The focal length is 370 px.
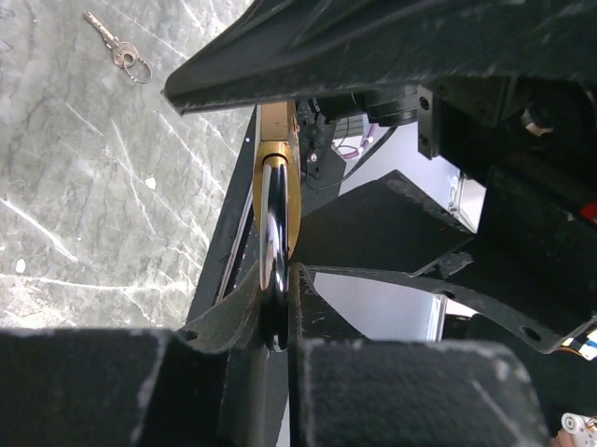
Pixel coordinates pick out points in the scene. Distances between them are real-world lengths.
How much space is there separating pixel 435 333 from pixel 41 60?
0.753 meters

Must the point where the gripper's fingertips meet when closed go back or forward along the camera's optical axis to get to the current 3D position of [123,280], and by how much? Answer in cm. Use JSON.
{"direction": "forward", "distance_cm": 13.4}

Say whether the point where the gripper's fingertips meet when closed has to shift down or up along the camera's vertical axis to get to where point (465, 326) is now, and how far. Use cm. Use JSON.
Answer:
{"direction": "down", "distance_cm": 25.2}

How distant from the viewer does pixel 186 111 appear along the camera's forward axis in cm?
9.7

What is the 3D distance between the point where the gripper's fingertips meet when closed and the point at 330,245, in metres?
0.025

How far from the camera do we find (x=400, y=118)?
1.192 feet

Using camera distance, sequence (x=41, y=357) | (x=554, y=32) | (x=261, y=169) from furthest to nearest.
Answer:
1. (x=261, y=169)
2. (x=554, y=32)
3. (x=41, y=357)

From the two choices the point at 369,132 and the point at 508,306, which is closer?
the point at 508,306

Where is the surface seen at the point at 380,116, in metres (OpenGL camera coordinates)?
(0.084, 0.111, -0.369)

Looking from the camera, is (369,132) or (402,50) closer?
(402,50)

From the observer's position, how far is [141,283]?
0.294 meters

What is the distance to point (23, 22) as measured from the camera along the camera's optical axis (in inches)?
9.19

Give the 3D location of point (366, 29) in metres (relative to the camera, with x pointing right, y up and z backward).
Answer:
(0.014, 0.039, -0.073)

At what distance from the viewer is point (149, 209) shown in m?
0.298

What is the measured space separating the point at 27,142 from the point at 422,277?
25.4 centimetres

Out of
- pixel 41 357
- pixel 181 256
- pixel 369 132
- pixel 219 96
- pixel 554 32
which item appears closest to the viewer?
pixel 41 357

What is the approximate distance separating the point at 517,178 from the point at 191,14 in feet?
1.028

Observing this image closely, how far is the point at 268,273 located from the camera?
100mm

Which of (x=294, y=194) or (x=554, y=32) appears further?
(x=294, y=194)

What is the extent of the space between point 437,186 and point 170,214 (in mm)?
581

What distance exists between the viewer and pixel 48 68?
0.798 ft

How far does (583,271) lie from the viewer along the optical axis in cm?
11.4

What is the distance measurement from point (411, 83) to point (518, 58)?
0.020 m

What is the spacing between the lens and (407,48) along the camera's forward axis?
0.072 meters

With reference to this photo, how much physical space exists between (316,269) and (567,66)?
11.2 centimetres

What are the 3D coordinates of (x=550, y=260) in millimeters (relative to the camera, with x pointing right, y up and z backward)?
(87, -12, -124)

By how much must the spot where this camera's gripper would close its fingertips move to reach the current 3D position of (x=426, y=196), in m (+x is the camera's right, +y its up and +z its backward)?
(0.065, 0.031, -0.018)
